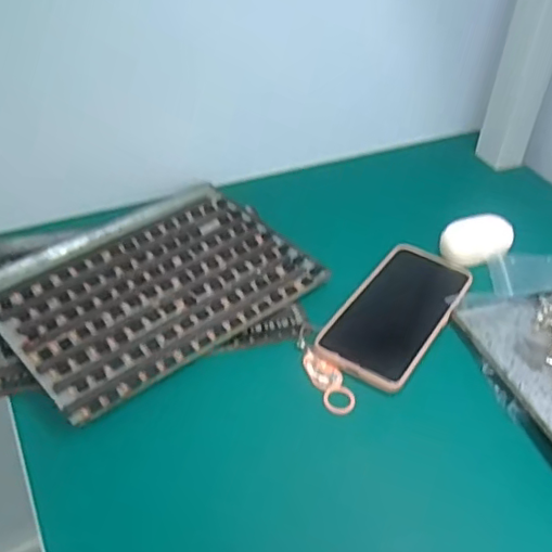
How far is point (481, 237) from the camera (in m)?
0.590
